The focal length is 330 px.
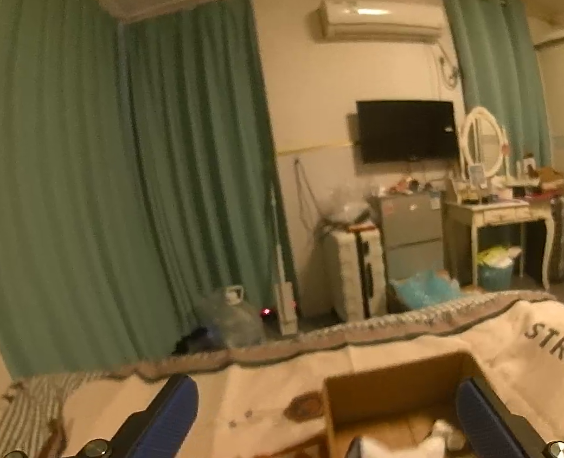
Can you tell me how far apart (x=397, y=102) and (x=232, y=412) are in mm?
2063

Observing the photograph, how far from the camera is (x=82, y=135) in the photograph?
1.396 metres

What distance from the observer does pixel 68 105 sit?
4.156 feet

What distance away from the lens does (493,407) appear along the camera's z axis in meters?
0.072

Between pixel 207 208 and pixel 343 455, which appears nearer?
pixel 343 455

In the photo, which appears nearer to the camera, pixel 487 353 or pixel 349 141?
pixel 487 353

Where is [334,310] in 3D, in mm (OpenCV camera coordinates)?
(366, 565, 2263)

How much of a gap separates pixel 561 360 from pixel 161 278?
2188mm

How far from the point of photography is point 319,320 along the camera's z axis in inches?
86.45

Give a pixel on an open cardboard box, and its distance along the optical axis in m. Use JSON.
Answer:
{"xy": [398, 399], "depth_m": 0.415}

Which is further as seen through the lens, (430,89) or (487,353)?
(430,89)

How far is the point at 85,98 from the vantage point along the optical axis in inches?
56.61

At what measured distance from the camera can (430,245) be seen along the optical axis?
1.877 meters

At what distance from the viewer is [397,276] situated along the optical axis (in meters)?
1.859

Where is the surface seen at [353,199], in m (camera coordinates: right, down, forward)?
(0.429, -0.183, 1.995)

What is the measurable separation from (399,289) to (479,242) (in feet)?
2.623

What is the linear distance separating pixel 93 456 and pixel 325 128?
2.191 m

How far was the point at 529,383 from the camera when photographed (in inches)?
14.93
